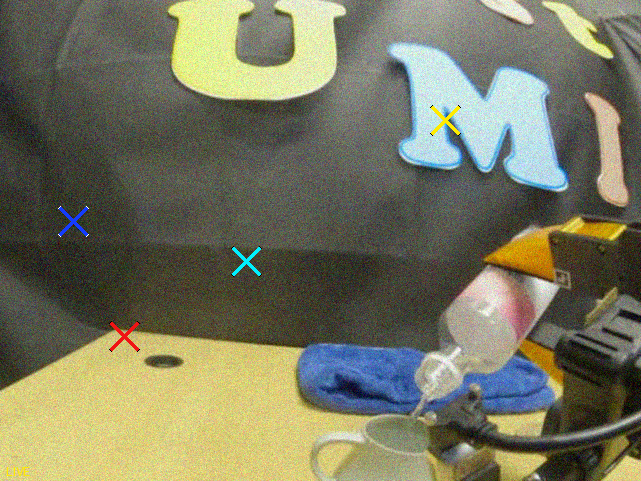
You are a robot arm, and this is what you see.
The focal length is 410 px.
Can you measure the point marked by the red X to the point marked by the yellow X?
roughly 76.3 cm

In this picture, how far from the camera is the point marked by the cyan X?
roughly 66.7 cm

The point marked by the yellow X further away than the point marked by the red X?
yep

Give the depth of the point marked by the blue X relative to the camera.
roughly 61.0 cm

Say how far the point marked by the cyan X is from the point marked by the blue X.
roughly 32.4 cm

